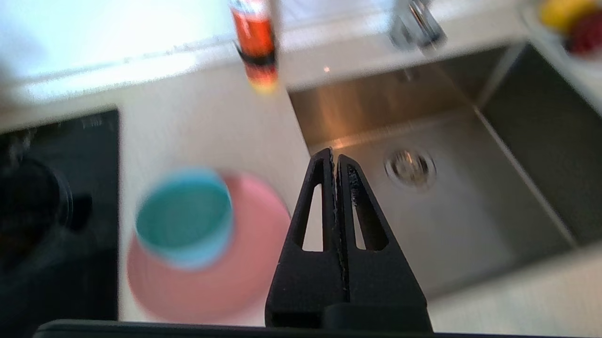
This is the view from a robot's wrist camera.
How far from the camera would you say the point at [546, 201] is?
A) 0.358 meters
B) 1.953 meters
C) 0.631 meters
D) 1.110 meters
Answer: C
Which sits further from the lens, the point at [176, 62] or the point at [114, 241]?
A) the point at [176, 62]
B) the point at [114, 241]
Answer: A
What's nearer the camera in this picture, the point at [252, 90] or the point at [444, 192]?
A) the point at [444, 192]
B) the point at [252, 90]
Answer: B
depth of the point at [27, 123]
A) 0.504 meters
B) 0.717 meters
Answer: A
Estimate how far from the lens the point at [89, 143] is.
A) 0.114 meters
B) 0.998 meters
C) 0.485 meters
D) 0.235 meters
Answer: C
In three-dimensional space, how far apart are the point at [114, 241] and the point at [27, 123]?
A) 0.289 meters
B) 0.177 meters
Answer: A
